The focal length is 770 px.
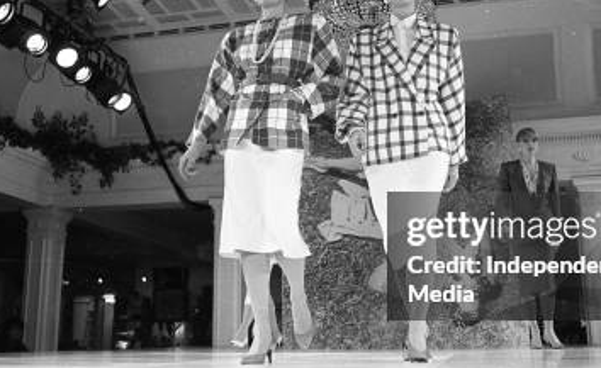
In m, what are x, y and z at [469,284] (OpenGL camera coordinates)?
(0.89, -0.53, -4.09)

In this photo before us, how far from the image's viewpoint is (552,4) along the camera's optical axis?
10.5m

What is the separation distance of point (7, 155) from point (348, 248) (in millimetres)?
7289

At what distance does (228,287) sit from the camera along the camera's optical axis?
10.9 meters

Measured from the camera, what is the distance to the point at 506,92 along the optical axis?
1067 cm

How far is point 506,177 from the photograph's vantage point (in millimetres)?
4760

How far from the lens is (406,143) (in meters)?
2.93

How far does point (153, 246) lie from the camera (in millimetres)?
17267

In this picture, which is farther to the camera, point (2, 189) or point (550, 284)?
point (2, 189)

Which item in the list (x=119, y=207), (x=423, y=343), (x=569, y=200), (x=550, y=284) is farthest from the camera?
(x=119, y=207)

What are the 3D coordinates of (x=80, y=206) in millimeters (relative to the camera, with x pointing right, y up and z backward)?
(-3387, -337, -11840)

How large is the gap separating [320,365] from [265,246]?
45 cm

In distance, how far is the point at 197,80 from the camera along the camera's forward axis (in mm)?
11710

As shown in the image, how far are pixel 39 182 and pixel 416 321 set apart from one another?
390 inches

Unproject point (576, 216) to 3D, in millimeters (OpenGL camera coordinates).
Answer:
(2168, -251, -6079)

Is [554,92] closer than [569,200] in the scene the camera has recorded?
No

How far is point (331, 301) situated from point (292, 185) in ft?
7.93

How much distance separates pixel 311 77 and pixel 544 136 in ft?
26.8

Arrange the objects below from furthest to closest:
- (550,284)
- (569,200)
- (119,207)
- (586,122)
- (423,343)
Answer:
1. (119,207)
2. (586,122)
3. (569,200)
4. (550,284)
5. (423,343)

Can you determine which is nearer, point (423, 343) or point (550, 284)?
point (423, 343)

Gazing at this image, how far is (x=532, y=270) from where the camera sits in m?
4.72

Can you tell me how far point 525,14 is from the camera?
34.7ft

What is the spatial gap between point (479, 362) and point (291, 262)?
74cm
